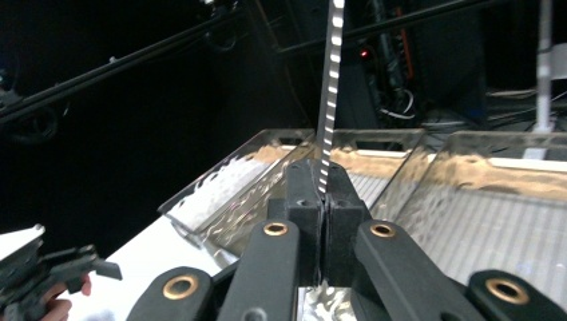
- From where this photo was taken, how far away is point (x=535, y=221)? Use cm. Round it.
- 29 cm.
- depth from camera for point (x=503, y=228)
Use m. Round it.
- 0.30 m.
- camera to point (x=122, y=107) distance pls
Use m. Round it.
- 1.14 m.
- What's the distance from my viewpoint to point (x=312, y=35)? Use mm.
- 1327 mm.
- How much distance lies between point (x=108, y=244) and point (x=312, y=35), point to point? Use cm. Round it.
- 125 cm.
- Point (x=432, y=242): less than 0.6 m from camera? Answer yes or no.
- Yes.
